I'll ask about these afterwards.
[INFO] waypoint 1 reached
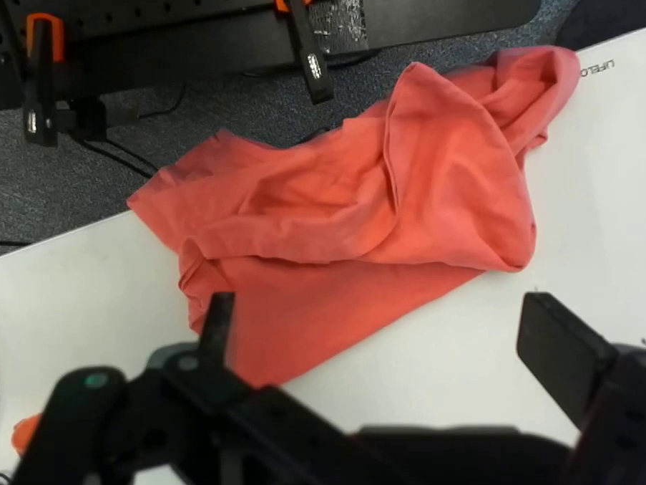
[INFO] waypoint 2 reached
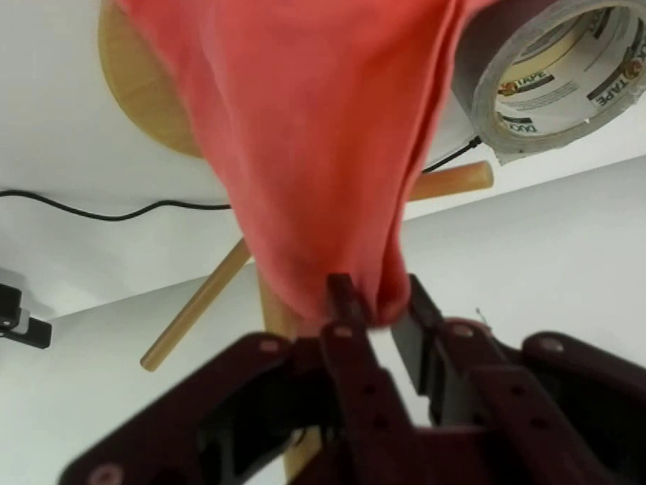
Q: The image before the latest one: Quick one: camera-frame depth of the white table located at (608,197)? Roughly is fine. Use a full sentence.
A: The distance from the camera to the white table located at (608,197) is 0.52 metres.
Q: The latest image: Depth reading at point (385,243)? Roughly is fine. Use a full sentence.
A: The camera sees point (385,243) at a depth of 0.16 metres.
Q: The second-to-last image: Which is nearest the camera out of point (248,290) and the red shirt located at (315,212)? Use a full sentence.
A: The nearer to the camera, of point (248,290) and the red shirt located at (315,212), is the red shirt located at (315,212).
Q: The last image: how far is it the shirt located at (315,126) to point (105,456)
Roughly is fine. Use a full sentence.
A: distance from the shirt located at (315,126) to point (105,456) is roughly 0.12 metres
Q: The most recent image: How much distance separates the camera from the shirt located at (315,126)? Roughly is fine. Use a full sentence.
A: From the lens, the shirt located at (315,126) is about 0.17 metres away.
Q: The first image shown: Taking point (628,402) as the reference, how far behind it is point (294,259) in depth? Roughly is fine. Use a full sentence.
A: Compared with point (628,402), point (294,259) is farther from the lens by 0.36 metres.
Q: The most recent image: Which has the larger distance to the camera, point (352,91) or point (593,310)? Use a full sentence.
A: Between point (352,91) and point (593,310), the object deeper in the scene is point (593,310).
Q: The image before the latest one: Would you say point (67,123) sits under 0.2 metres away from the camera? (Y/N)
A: N.
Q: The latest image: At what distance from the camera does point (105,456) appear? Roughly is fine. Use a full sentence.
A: The scene depth at point (105,456) is 0.08 metres.
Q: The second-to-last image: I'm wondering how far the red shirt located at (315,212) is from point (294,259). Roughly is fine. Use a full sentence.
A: The Euclidean distance from point (294,259) to the red shirt located at (315,212) measures 0.05 metres.
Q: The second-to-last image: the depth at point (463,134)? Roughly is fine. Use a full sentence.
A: Along the camera's viewing axis, point (463,134) is 0.45 metres out.
